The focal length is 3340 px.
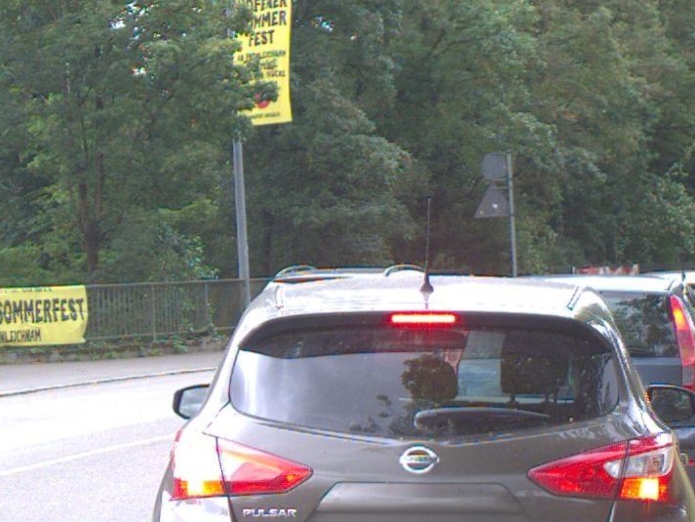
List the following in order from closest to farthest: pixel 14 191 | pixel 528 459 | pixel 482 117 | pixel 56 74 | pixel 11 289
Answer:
pixel 528 459 → pixel 11 289 → pixel 56 74 → pixel 14 191 → pixel 482 117

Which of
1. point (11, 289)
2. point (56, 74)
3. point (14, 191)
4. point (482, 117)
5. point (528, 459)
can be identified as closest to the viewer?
point (528, 459)

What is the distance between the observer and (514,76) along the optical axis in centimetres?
7219

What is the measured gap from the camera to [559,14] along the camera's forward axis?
71.8 meters

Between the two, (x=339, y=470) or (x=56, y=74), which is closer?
(x=339, y=470)

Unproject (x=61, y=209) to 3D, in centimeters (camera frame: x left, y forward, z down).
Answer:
(576, 6733, -105)

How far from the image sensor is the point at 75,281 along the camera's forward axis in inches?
2230

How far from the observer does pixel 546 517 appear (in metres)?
10.1

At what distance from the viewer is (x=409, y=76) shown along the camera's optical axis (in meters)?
68.4

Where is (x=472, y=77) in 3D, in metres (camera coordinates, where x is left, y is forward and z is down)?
(-2.65, 71.53, -3.88)

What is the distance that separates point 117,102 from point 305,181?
9674 millimetres

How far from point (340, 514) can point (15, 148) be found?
46.7 meters

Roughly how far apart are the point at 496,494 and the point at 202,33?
156ft

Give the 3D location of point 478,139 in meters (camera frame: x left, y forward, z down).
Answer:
(-2.75, 70.91, -2.55)

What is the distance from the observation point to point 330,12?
66.9 meters

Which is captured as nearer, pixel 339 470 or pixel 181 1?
pixel 339 470

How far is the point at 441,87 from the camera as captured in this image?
71.8m

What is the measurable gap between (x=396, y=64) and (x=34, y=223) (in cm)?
804

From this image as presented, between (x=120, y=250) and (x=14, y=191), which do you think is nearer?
(x=120, y=250)

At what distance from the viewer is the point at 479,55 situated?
71477 millimetres

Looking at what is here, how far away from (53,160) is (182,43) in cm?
1045

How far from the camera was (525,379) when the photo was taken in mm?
10341

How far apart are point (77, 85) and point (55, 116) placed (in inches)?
45.2
